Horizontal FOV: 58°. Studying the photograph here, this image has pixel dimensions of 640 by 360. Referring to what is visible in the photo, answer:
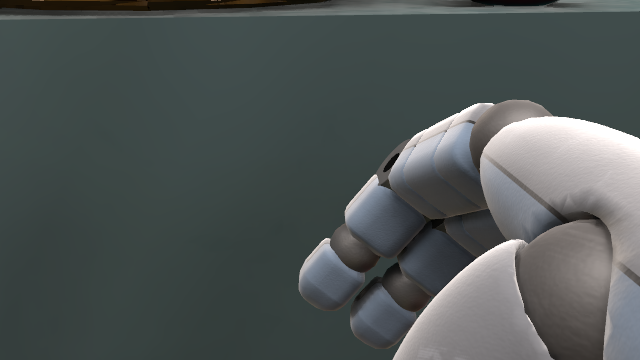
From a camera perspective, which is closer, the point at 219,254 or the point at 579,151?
the point at 579,151

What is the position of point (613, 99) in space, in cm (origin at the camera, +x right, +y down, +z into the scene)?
(11.1, -3.0, 22.0)

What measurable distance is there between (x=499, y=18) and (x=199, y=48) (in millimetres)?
104

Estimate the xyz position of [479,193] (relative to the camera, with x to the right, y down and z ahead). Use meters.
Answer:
(0.034, 0.003, 0.123)

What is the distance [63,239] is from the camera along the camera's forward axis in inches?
7.92

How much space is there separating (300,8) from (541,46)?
0.09 meters

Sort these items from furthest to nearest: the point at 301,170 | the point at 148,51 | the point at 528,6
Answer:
the point at 528,6
the point at 301,170
the point at 148,51

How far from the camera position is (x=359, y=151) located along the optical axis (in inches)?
8.25

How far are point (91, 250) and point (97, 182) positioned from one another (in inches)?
1.02

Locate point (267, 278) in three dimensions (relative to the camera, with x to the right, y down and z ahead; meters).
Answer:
(-0.020, 0.037, 0.221)

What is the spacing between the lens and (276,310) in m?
0.23

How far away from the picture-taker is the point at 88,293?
0.688ft

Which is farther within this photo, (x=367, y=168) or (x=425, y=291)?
(x=367, y=168)

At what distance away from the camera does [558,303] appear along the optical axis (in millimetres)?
66

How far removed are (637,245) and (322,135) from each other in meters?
0.15

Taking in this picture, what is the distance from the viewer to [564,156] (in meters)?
0.08

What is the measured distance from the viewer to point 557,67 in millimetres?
212

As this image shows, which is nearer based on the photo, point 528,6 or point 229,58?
point 229,58

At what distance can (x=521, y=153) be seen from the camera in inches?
3.66

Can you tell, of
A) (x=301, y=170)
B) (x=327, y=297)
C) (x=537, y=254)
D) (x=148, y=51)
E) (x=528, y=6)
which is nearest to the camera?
(x=537, y=254)

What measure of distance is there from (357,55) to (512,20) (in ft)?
0.19

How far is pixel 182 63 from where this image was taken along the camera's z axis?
0.19 m

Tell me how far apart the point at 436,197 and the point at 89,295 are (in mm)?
138
